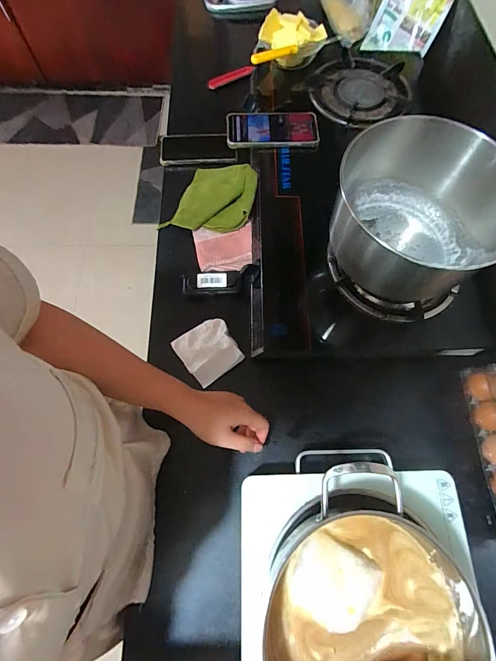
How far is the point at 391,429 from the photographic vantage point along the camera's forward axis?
0.536m

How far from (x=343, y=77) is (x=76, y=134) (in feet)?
5.674

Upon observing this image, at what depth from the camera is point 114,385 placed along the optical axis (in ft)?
1.450

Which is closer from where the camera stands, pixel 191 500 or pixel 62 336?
pixel 62 336

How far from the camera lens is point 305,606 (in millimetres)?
376

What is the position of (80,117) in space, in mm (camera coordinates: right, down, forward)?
(-923, -1190, 1893)

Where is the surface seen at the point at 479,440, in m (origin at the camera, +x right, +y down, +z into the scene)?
(0.345, 0.162, 0.509)

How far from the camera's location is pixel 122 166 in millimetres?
1849

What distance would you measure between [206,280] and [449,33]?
75.8 centimetres

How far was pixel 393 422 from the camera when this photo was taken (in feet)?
1.782

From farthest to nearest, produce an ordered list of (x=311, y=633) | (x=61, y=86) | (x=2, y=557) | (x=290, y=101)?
(x=61, y=86)
(x=290, y=101)
(x=311, y=633)
(x=2, y=557)

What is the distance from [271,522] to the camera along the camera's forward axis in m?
0.444

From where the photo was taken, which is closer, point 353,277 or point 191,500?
point 353,277

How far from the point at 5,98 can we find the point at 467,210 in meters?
2.450

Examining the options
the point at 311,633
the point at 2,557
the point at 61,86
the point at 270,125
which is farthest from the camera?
the point at 61,86

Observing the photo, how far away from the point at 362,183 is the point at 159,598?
2.712 feet

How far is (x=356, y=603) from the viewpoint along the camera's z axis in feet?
1.155

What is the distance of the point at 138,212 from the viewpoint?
1695mm

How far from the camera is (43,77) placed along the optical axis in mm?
1837

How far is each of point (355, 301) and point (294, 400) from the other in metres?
0.189

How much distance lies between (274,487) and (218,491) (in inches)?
12.94

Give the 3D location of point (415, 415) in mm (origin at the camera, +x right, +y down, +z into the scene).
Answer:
(265, 132, 543)

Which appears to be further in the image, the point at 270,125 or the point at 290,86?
the point at 290,86
